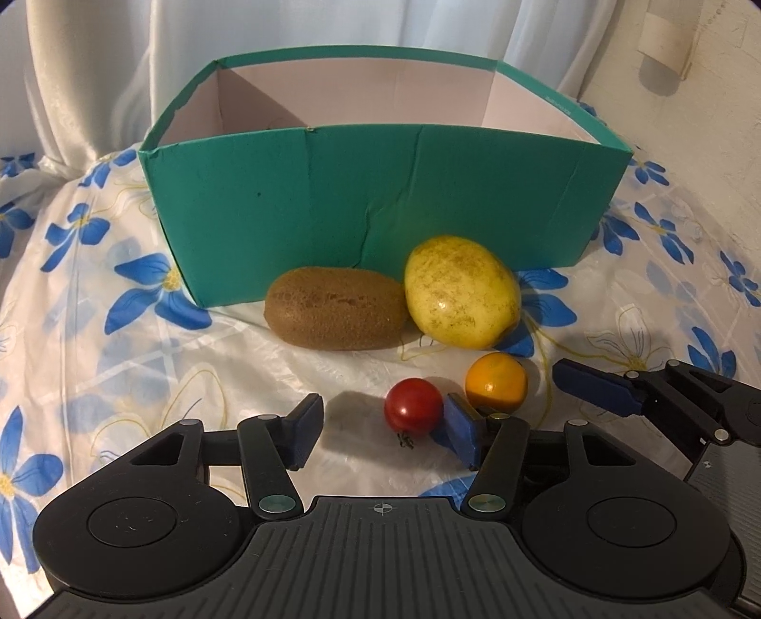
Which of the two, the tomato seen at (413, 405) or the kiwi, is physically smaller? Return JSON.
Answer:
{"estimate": "tomato"}
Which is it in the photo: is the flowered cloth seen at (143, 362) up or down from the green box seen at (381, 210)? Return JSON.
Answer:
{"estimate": "down"}
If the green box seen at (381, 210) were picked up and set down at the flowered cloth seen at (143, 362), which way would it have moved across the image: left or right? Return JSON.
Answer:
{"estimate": "left"}
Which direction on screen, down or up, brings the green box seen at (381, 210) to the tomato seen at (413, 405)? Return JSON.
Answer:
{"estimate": "down"}
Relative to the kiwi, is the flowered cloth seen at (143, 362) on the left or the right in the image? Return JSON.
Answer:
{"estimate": "left"}
